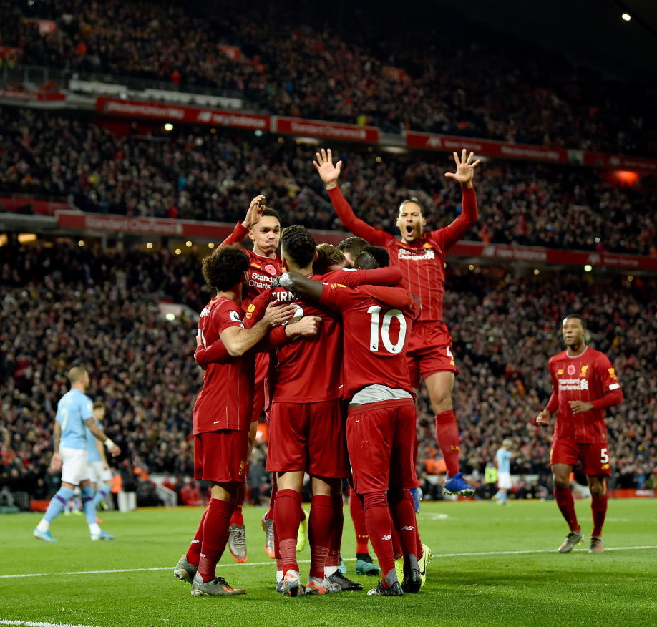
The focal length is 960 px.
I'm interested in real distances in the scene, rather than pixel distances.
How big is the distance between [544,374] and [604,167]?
14863 mm

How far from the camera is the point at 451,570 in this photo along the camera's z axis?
908cm

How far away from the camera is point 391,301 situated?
6.99m

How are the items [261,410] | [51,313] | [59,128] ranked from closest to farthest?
1. [261,410]
2. [51,313]
3. [59,128]

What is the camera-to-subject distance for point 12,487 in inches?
994

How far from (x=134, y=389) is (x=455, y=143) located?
22354 millimetres

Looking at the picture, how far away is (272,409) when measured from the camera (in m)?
7.18

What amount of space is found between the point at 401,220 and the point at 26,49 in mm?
32751

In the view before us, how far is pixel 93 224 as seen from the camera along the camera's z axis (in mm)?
35857

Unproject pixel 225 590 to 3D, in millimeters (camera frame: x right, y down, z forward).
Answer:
(-754, 2037, 7050)

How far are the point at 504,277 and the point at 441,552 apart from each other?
36.2 metres

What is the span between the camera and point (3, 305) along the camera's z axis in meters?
31.5

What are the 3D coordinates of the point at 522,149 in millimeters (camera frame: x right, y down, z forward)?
(9543, -8067, 47144)

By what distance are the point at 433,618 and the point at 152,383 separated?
26.3 m

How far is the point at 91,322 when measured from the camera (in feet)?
107

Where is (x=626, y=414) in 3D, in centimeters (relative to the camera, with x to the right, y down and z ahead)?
(1196, 403, 3857)

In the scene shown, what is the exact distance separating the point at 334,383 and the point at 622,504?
21632 millimetres

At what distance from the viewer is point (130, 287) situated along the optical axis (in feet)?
120

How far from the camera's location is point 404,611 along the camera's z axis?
238 inches

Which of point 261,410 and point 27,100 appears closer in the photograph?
point 261,410

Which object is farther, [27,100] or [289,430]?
[27,100]

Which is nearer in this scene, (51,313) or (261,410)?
(261,410)

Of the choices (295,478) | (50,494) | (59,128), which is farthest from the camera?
(59,128)
